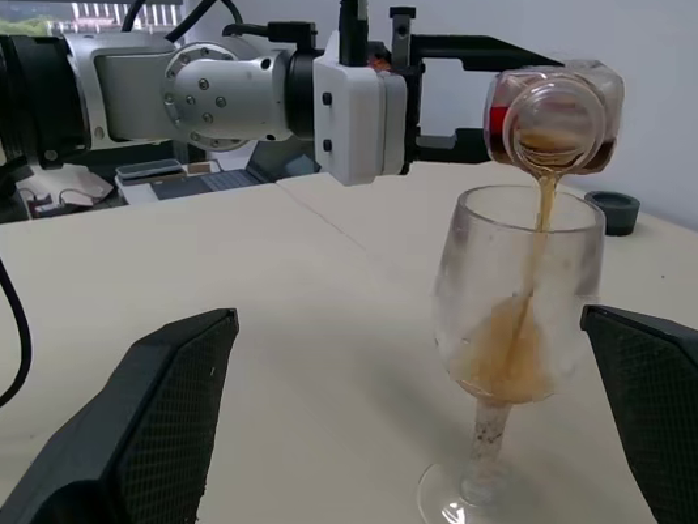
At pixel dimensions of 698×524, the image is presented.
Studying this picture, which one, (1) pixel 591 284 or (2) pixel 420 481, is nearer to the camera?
(1) pixel 591 284

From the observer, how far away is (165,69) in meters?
0.267

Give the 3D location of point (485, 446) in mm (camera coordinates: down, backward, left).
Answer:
(95, -260, -70)

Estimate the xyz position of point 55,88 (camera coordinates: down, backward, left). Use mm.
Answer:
(-84, -251, 142)

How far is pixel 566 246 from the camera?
0.186 m

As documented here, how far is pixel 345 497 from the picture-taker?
289 mm

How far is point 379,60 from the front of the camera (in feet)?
0.804

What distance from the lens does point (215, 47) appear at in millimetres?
271

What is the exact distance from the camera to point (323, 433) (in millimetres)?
333

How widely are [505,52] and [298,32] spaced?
103mm

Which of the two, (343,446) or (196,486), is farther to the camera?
(343,446)

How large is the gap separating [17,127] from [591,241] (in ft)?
0.856

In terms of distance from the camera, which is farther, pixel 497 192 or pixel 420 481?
pixel 420 481

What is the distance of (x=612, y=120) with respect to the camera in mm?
191

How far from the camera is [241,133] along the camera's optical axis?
27.8 cm

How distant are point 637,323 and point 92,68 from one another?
26.7 cm

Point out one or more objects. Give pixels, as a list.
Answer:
- drink [539,230]
- glass [510,356]

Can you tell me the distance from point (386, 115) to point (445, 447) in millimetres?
208
